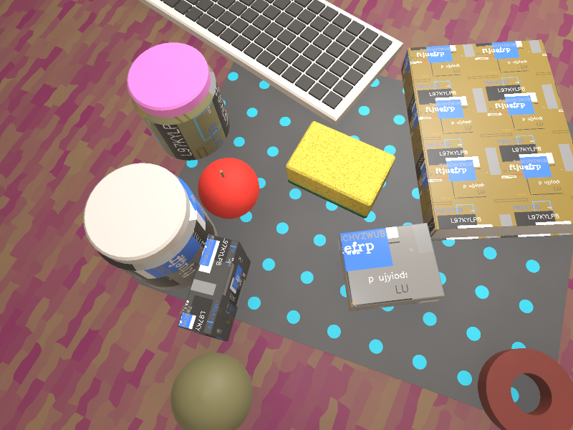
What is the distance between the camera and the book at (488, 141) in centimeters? approx. 41.0cm
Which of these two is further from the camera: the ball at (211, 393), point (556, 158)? point (556, 158)
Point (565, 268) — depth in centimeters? approx. 39.9cm
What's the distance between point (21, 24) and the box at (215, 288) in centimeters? approx. 47.3cm
